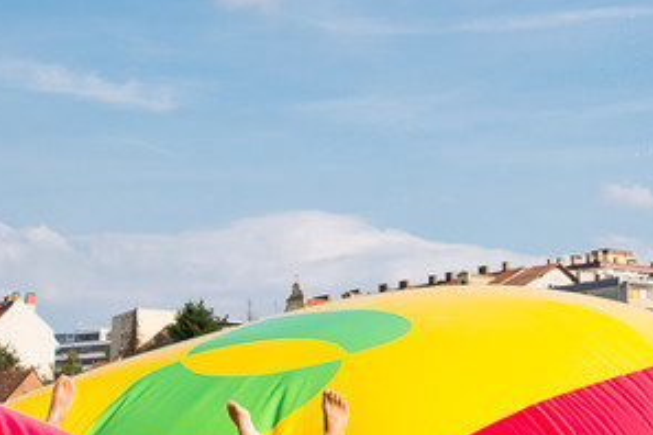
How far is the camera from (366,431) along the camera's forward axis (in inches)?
237

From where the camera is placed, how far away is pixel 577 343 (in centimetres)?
682

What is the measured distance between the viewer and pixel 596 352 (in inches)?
267

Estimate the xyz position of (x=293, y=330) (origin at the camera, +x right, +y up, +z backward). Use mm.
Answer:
(-174, -616, -7499)

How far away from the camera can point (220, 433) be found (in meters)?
6.41

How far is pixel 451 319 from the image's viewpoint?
7.11 meters

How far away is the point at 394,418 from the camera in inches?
239

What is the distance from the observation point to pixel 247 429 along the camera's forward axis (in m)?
6.07

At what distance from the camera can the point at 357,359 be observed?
6707mm

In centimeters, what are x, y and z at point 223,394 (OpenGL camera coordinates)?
(-50, -87, -680)

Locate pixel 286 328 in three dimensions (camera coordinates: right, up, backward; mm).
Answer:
(-213, -612, -7607)

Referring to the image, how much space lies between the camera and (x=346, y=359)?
673cm
